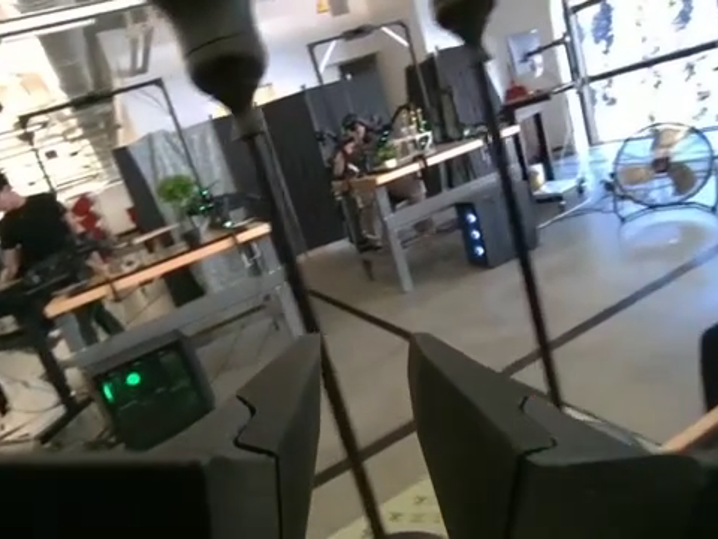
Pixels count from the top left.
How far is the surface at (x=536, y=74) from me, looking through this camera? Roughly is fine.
About 15 feet.
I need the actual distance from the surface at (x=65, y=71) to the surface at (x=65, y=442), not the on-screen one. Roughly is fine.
About 10 feet.
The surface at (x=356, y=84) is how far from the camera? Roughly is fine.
About 16 feet.
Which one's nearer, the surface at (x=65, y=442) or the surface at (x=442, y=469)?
The surface at (x=442, y=469).
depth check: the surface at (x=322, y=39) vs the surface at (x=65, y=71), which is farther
The surface at (x=322, y=39).
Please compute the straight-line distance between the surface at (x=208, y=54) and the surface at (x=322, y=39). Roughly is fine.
About 17 feet.
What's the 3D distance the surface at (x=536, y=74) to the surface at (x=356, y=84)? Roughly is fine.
About 5 feet.
